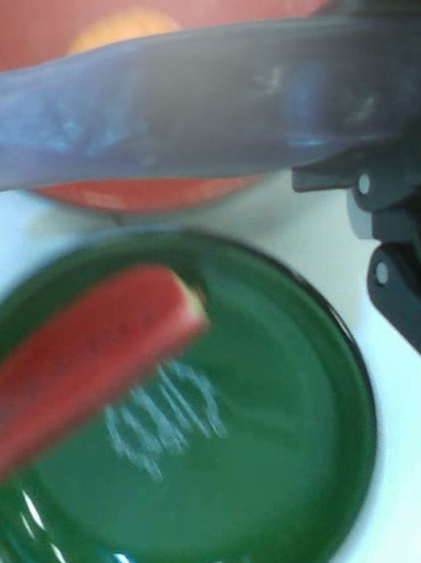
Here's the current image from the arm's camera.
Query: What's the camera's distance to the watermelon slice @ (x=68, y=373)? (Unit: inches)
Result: 13.7
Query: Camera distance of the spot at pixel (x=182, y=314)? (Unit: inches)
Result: 12.7
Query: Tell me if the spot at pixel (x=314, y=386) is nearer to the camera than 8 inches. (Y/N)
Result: N
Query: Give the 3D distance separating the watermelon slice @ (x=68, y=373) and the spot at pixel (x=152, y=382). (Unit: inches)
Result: 3.3
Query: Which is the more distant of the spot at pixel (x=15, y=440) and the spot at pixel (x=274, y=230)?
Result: spot at pixel (x=274, y=230)
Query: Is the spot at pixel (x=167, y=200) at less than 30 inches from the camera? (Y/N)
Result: Y
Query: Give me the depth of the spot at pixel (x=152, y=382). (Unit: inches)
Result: 16.7
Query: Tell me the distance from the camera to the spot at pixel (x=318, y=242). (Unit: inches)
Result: 16.2
